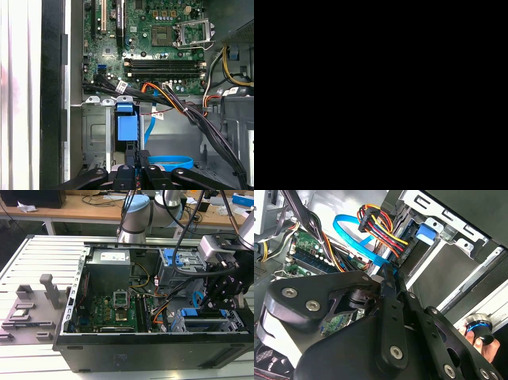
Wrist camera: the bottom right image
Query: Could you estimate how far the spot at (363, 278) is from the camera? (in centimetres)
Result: 11.2
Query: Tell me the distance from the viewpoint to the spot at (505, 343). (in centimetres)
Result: 44.3
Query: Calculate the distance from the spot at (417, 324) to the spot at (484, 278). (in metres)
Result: 0.093
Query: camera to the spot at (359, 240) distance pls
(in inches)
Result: 12.2
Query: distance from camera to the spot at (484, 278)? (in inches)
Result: 5.6
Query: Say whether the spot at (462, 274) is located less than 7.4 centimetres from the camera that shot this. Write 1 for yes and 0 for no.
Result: 0
